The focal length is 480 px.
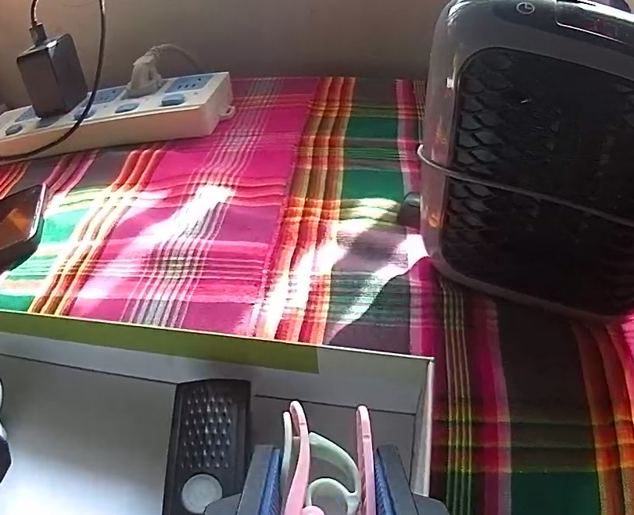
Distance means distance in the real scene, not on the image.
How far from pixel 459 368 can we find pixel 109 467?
145mm

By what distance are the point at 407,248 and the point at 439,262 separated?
0.03 meters

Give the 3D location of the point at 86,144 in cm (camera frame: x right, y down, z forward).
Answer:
(-18.7, -9.9, 35.8)

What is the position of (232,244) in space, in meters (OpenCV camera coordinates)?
(-0.044, -0.007, 0.250)

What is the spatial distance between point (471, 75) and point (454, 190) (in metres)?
0.05

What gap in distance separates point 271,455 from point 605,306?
0.506ft

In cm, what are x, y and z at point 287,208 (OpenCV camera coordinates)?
(-1.7, -2.8, 27.1)

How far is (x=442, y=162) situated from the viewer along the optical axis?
18.0 cm

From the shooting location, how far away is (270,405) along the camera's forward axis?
17.4 cm

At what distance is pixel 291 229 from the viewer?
25.6 centimetres

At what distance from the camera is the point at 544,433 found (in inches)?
6.31

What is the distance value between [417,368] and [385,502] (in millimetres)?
64

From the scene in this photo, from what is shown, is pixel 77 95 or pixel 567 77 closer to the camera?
pixel 567 77

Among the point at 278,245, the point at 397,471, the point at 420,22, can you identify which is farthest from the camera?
the point at 420,22

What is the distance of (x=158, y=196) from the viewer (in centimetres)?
29.2

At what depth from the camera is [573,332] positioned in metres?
0.19

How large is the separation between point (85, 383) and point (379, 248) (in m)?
0.15

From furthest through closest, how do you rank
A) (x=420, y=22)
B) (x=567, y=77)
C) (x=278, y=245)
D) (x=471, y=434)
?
(x=420, y=22), (x=278, y=245), (x=471, y=434), (x=567, y=77)

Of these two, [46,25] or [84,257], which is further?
[46,25]

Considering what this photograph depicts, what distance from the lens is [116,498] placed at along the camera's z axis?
14.8cm

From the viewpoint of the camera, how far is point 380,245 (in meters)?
0.24

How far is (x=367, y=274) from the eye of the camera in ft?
0.73

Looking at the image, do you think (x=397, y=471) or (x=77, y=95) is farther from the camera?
(x=77, y=95)
